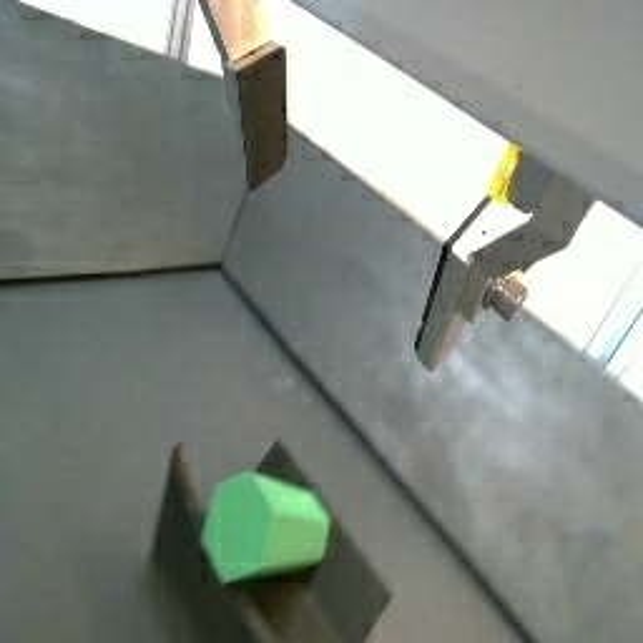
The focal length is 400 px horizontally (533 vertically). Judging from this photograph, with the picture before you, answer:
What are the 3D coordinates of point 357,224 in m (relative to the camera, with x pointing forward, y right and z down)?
(0.513, 0.057, -0.097)

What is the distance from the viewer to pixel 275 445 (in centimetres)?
31.3

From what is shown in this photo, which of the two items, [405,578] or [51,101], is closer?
[405,578]

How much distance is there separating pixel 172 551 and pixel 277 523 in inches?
3.14

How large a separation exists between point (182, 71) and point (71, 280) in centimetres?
25.1

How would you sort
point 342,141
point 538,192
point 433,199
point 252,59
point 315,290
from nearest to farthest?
1. point 538,192
2. point 252,59
3. point 315,290
4. point 433,199
5. point 342,141

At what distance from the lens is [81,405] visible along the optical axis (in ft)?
1.013

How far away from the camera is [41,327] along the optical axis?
0.346m

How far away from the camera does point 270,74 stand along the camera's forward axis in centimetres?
14.0

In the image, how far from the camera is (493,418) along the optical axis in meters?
0.392

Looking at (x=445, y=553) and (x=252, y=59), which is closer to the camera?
(x=252, y=59)

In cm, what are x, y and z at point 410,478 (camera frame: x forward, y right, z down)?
(38.6, 9.5, 11.4)

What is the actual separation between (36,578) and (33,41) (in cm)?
38.1

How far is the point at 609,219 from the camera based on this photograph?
45.1 cm

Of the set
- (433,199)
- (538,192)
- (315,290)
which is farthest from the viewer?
(433,199)

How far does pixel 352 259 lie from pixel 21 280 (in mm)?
353

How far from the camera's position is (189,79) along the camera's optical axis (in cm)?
51.8

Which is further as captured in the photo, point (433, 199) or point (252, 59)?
point (433, 199)

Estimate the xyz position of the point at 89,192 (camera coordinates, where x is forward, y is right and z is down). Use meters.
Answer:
(0.416, -0.239, -0.106)

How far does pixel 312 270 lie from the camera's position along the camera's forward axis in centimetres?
50.1

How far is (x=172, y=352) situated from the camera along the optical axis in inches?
15.44

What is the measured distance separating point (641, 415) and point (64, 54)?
63.5cm

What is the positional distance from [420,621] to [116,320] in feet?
1.123
